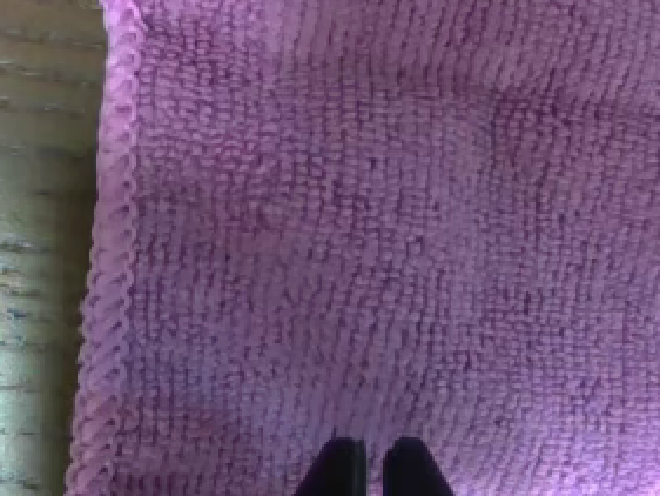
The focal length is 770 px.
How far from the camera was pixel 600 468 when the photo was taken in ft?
0.354

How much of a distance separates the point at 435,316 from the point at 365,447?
0.020 m

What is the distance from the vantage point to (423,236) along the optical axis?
10.0 centimetres

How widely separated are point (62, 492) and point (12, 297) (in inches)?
1.02

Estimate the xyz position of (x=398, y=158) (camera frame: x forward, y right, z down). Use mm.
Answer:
(98, 9, -12)

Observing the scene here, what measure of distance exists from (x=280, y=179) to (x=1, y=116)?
33 mm

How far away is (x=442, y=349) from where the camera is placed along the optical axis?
4.06 inches

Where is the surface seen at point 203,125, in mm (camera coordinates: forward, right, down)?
(95, -16, -15)

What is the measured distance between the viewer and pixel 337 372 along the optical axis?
102mm

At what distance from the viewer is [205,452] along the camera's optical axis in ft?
0.334

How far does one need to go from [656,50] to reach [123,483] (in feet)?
0.297

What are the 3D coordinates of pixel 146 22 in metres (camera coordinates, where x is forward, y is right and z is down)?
(0.091, -0.022, -0.027)

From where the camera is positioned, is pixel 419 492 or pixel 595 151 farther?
pixel 595 151

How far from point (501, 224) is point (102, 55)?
5.5cm

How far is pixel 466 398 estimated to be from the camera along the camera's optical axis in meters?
0.105

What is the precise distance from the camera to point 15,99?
0.089 metres

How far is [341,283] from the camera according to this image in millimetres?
99

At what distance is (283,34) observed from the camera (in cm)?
9.6
